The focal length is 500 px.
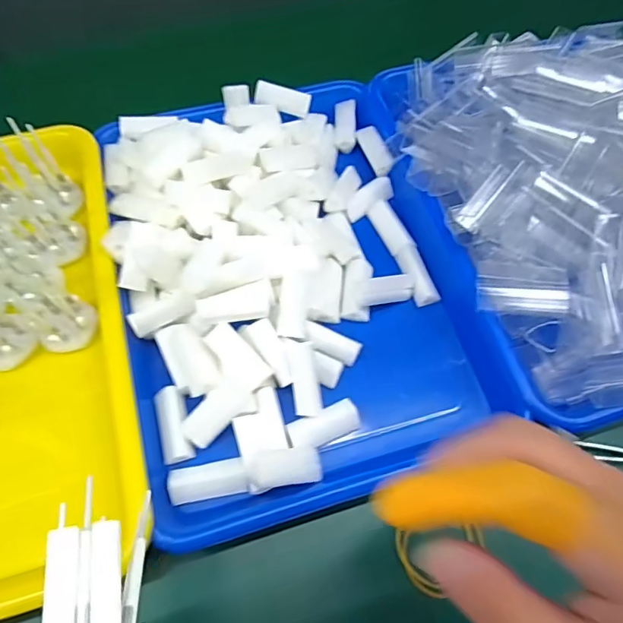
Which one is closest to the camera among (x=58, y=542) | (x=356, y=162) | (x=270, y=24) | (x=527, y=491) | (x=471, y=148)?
(x=527, y=491)

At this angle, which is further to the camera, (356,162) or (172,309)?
(356,162)

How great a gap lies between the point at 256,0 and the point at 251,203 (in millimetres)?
1689

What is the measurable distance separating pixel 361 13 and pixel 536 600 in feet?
6.236

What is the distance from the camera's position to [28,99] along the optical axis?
6.070 ft

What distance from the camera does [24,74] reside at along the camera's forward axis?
1798mm

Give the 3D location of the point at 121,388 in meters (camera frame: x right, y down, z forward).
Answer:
(-0.116, 0.047, 0.306)

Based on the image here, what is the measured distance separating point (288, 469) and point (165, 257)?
0.157m

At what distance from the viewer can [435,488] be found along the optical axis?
16.0 centimetres

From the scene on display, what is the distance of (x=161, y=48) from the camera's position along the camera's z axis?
1.777 m

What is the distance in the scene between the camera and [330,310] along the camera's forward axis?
1.165 feet

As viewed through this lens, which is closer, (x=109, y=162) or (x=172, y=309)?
(x=172, y=309)

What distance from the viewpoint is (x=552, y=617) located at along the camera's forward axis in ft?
0.499

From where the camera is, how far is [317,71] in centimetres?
182.3

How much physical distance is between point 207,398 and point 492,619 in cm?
20.3

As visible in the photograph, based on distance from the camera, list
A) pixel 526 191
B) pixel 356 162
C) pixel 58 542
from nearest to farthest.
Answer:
pixel 58 542 → pixel 526 191 → pixel 356 162

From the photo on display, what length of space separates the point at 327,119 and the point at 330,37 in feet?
5.101

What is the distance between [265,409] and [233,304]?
0.233ft

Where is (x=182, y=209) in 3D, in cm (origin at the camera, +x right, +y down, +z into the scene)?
(-9.3, -7.4, 36.2)

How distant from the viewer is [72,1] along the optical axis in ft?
5.632

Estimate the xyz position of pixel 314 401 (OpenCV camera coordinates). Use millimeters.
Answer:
(2, 58, 323)

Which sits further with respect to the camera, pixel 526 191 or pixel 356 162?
pixel 356 162

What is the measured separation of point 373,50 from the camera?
1.657 meters
